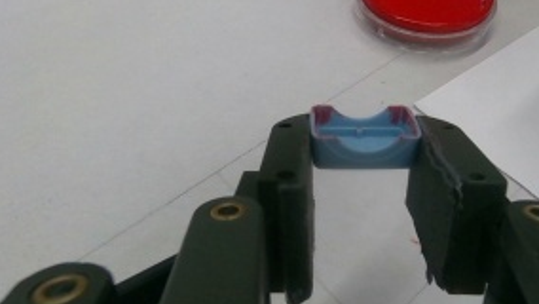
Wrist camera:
Let me know the depth of the small blue holder. (Unit: inches) Answer in a sentence. Answer: Along the camera's viewing axis, the small blue holder is 3.3 in out.
What gripper opening do I need for the small blue holder (inches)? Answer in a sentence. Answer: The physical width of the small blue holder comes out to 0.4 in.
Longest visible extent of the small blue holder (inches)? Answer in a sentence. Answer: The overall length of the small blue holder works out to 0.9 in.
